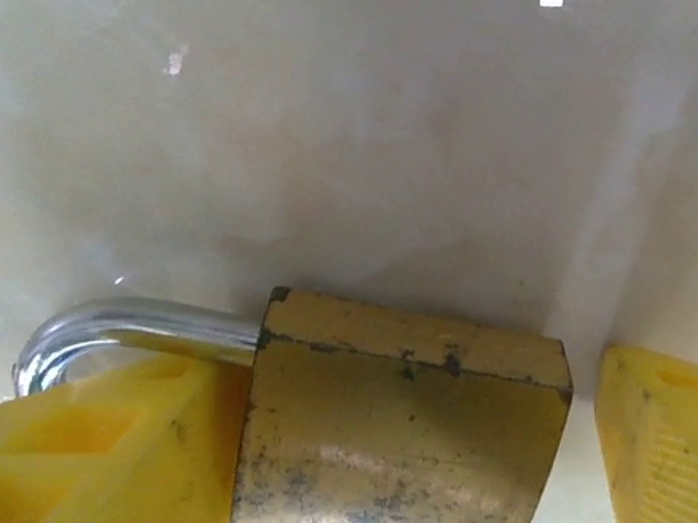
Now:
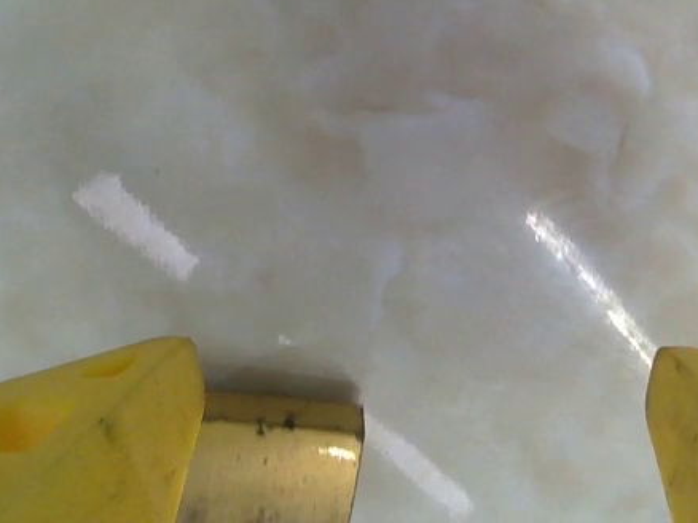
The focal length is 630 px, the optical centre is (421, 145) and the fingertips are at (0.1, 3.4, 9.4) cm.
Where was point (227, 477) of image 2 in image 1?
[351, 436]
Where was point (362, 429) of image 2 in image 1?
[568, 383]
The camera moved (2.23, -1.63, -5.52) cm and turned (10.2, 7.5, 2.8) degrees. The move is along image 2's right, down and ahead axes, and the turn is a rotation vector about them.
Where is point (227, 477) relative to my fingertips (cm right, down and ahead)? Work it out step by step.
In image 1: (351, 436)
Lens distortion: small
With the camera's turn undone = (351, 436) rotated by (-10.2, -7.5, -2.8) degrees = (272, 601)
Disparity in y = 601 - 477 = 124 px
Pixels from centre = 601 - 145 = 456 px
Depth = (focal length × move down - pixels from centre × move ahead) / disparity = (630 × (-1.63) - 456 × (-5.52)) / 124 = (-1026.9 - (-2517.12)) / 124 = 1490.22 / 124 = 12.0 cm
Right of the camera = (x - centre x) × depth / focal length = (227 - 421) × 12.0 / 630 = -3.7 cm
Down from the camera = (y - centre y) × depth / focal length = (477 - 145) × 12.0 / 630 = 6.3 cm
From the fingertips = (right, down, depth) - fingertips = (-3.7, 6.3, 12.0) - (0.1, 3.4, 9.4) = (-3.8, 2.9, 2.6) cm
If I closed now, would that point be between the fingertips? no
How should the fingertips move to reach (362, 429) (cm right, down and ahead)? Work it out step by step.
In image 1: (568, 383)
Lens distortion: small
With the camera's turn undone = (568, 383) rotated by (-10.2, -7.5, -2.8) degrees = (507, 508)
Disparity in x = 507 - 362 = 145 px
Pixels from centre = 507 - 421 = 86 px
Depth = (focal length × move right - pixels from centre × move ahead) / disparity = (630 × 2.23 - 86 × (-5.52)) / 145 = (1404.9 - (-474.72)) / 145 = 1879.62 / 145 = 13.0 cm
Right of the camera = (x - centre x) × depth / focal length = (362 - 421) × 13.0 / 630 = -1.2 cm
Down from the camera = (y - centre y) × depth / focal length = (429 - 145) × 13.0 / 630 = 5.9 cm
From the fingertips = (right, down, depth) - fingertips = (-1.2, 5.9, 13.0) - (0.1, 3.4, 9.4) = (-1.3, 2.5, 3.6) cm
If I closed now, would that point be between the fingertips? no
